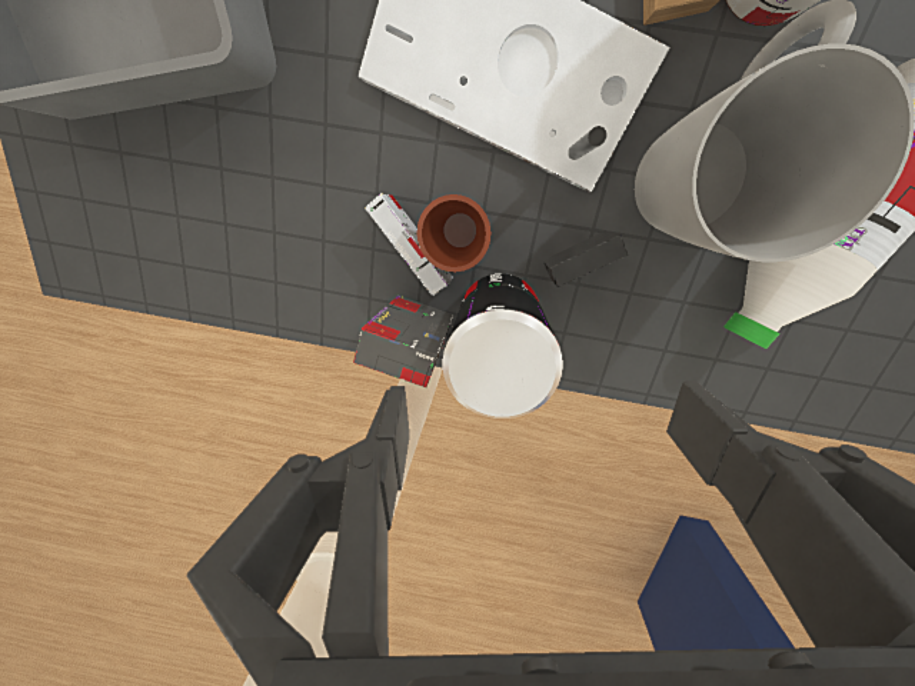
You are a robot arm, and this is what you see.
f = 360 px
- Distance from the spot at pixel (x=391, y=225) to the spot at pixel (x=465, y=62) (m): 0.118
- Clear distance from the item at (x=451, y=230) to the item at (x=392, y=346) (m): 0.043
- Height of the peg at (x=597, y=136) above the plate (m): 0.059
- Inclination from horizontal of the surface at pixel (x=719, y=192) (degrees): 0
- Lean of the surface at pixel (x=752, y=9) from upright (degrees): 0
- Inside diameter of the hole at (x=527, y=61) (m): 0.040
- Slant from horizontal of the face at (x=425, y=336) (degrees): 90
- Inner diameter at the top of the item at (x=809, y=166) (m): 0.087
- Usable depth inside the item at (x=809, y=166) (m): 0.099
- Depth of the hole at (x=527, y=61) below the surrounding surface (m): 0.005
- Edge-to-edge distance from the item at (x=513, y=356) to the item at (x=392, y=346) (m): 0.007
